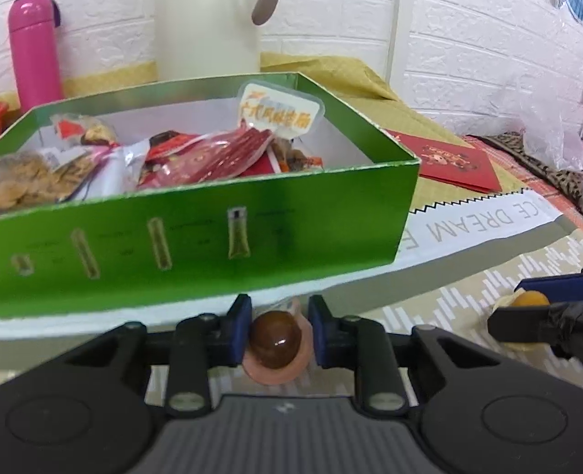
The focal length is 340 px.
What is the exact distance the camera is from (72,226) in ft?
0.411

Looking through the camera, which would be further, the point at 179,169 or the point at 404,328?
the point at 179,169

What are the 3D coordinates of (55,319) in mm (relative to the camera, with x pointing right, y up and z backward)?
(-130, -48, -152)

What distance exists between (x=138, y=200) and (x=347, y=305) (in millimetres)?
117

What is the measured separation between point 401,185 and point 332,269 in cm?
6.1

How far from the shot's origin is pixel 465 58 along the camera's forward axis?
558mm

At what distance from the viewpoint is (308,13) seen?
436 millimetres

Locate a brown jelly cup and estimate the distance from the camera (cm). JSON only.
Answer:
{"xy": [277, 341], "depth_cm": 12.4}

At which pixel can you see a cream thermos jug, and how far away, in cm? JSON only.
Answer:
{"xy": [210, 3], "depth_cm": 29.3}

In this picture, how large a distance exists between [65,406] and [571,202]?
26.23 inches

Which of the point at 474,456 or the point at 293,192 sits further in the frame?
the point at 293,192

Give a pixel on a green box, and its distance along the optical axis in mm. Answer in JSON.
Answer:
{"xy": [169, 232], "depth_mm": 143}

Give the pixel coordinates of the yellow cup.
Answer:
(531, 299)

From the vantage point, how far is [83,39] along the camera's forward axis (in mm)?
350

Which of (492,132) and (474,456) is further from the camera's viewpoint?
(492,132)

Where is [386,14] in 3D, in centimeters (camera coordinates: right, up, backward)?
(16.1, 37.1, -46.7)

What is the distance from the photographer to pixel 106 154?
0.181m

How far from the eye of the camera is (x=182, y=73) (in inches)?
13.32

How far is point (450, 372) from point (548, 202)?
310mm

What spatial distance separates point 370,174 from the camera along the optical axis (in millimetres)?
157

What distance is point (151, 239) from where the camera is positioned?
0.143 metres

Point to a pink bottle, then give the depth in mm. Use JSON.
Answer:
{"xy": [35, 49], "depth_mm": 271}
